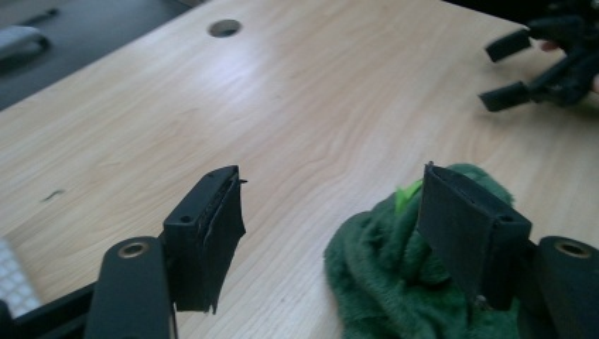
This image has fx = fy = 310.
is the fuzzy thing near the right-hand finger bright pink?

no, it's dark green

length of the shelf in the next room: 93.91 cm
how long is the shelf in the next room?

93.91 cm

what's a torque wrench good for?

it lets you tighten a bolt to a set amount of torque.

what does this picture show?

a view past two black gripper fingers onto a light wooden tabletop with a crumpled, fuzzy green item on it.

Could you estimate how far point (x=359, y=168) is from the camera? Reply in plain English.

Judging by eye, point (x=359, y=168) is 0.292 m from the camera.

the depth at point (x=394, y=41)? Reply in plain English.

Judging by eye, point (x=394, y=41) is 0.406 m from the camera.

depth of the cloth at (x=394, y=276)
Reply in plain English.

The cloth at (x=394, y=276) is at a depth of 0.164 m.

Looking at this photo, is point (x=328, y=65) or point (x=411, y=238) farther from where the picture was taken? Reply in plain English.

Of point (x=328, y=65) and point (x=411, y=238), the more remote from the camera is point (x=328, y=65).

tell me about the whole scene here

a black gripper is reaching over a light wood surface, with a fuzzy dark green item by its right finger. another black claw-like thing pokes in at the top right, and there's a white edge of something at the lower left. a round hole fitting sits near the far edge of the table.

